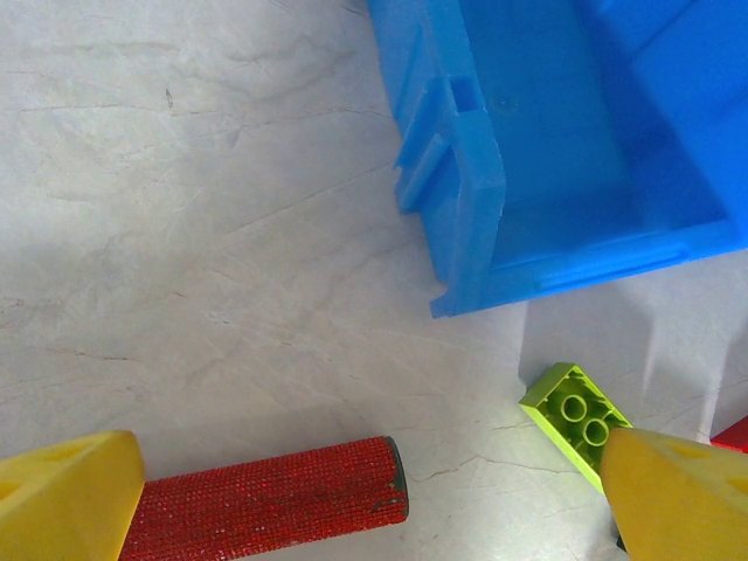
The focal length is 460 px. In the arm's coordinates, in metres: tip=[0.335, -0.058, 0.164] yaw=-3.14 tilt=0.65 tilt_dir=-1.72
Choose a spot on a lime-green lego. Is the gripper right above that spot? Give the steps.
Lime-green lego: at (565, 403)
Where the gripper would land: (336, 404)
Gap right in the image: about 0.115 m
Gap up in the image: about 0.000 m
Image right, in the arm's axes = (cos(yaw), sin(yaw)) = (cos(-3.14), sin(-3.14)) = (-1.000, -0.002)
Image up, in the arm's axes = (-sin(yaw), cos(yaw)) = (0.002, -1.000)
Move = gap right * image right + gap up * image up = 0.115 * (-1.000, -0.002) + 0.000 * (0.002, -1.000) = (-0.115, 0.000) m
New position = tip + move = (0.335, -0.058) + (-0.115, 0.000) = (0.220, -0.058) m
Length of the move = sqrt((-0.115)^2 + 0.000^2) = 0.115 m
Lined up (within 0.02 m)? 0.115 >= 0.02, so no
